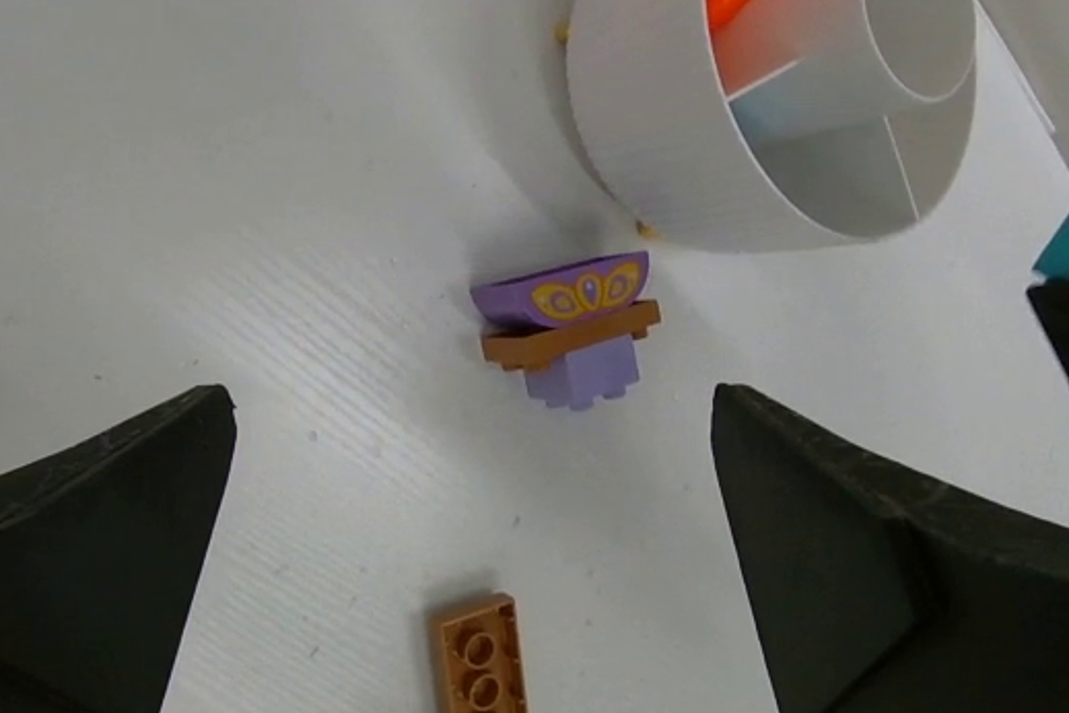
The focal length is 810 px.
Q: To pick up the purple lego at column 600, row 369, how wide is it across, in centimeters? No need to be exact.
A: 2
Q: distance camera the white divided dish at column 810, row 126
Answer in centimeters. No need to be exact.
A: 29
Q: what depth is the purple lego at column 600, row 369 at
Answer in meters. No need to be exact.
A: 0.30
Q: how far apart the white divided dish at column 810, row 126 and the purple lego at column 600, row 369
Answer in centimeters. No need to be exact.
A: 12
